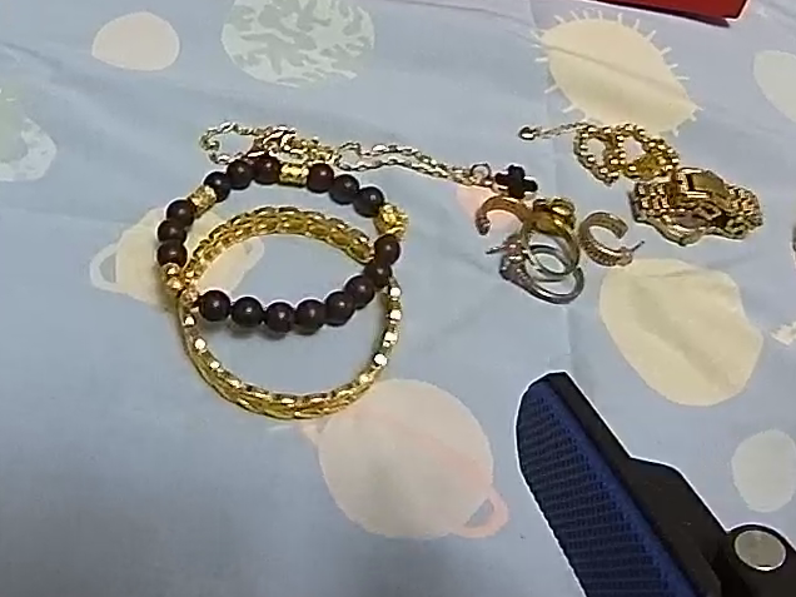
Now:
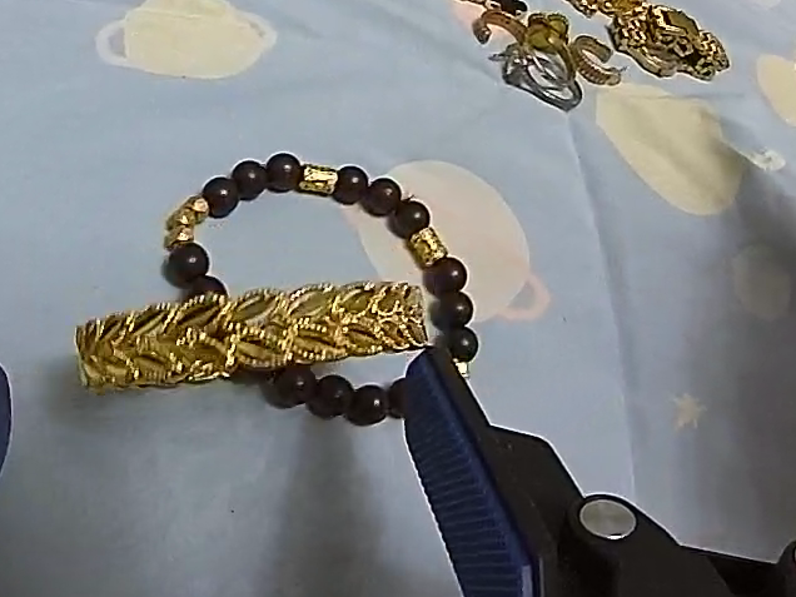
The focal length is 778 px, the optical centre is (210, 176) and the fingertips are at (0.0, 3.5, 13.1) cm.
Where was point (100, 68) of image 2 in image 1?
[92, 293]
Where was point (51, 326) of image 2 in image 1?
[26, 534]
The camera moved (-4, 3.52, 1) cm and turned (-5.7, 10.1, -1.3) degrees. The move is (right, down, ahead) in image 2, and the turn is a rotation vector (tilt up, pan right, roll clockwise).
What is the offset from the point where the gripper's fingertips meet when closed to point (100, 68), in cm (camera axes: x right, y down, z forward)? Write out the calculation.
In image 1: (92, 293)
Lens distortion: small
Corrected for the turn = (92, 293) rotated by (5.7, -10.1, 1.3) degrees = (-54, 214)
Shift in x = -54 - 100 = -154 px
Pixels from centre = -54 - 210 = -264 px
Depth = (focal length * move right - pixels from centre * move ahead) / shift = (778 * (-4) - (-264) * 1) / (-154) = (-3112 - (-264)) / (-154) = -2848 / (-154) = 18.5 cm
Right of the camera = (x - centre x) * depth / focal length = (100 - 210) * 18.5 / 778 = -2.6 cm
Down from the camera = (y - centre y) * depth / focal length = (68 - 176) * 18.5 / 778 = -2.6 cm
From the fingertips = (right, down, depth) - fingertips = (-2.6, -2.6, 18.5) - (0.0, 3.5, 13.1) = (-2.6, -6.1, 5.4) cm
If I closed now, would that point be between the fingertips? no
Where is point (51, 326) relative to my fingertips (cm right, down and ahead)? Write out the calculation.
In image 1: (26, 534)
Lens distortion: too large to triangulate
Depth ≈ 14.6 cm
Right of the camera = (x - centre x) * depth / focal length = (51 - 210) * 14.6 / 778 = -3.0 cm
Down from the camera = (y - centre y) * depth / focal length = (326 - 176) * 14.6 / 778 = 2.8 cm
From the fingertips = (right, down, depth) - fingertips = (-3.0, 2.8, 14.6) - (0.0, 3.5, 13.1) = (-3.0, -0.7, 1.5) cm
If I closed now, would that point be between the fingertips? no
